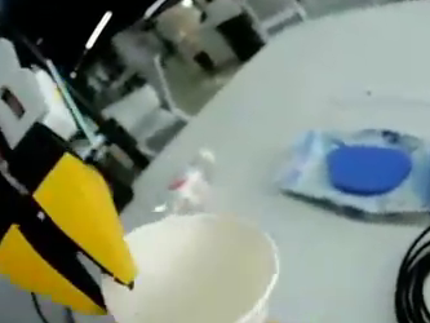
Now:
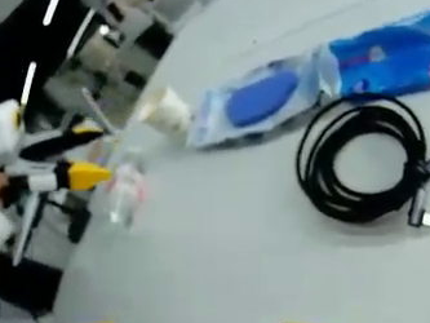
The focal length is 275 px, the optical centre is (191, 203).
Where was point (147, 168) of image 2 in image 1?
[215, 180]
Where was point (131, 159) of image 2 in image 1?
[200, 164]
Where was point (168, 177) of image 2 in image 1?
[240, 203]
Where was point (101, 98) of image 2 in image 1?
[166, 68]
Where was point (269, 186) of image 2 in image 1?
[355, 273]
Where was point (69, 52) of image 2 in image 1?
[146, 13]
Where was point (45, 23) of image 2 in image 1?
out of view
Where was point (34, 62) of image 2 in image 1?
[110, 12]
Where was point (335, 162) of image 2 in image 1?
[426, 279]
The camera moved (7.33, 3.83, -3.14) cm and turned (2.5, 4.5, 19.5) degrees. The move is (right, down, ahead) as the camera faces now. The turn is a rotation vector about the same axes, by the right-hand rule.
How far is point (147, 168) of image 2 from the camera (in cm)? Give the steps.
Match in image 1: (215, 180)
Lens distortion: small
With the camera's turn undone = (215, 180) rotated by (-2.5, -4.5, -19.5) degrees = (187, 189)
Disparity in x = 187 - 147 = 40 px
Pixels from centre = 187 - 191 = -4 px
Depth = (focal length * move right - pixels from centre * move ahead) / disparity = (275 * 7.33 - (-4) * (-3.14)) / 40 = (2015.75 - 12.56) / 40 = 2003.19 / 40 = 50.1 cm
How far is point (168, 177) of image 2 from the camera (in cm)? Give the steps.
Match in image 1: (240, 203)
Lens distortion: small
With the camera's turn undone = (240, 203) rotated by (-2.5, -4.5, -19.5) degrees = (218, 202)
Disparity in x = 218 - 168 = 50 px
Pixels from centre = 218 - 191 = 27 px
Depth = (focal length * move right - pixels from centre * move ahead) / disparity = (275 * 7.33 - 27 * (-3.14)) / 50 = (2015.75 - (-84.78)) / 50 = 2100.53 / 50 = 42.0 cm
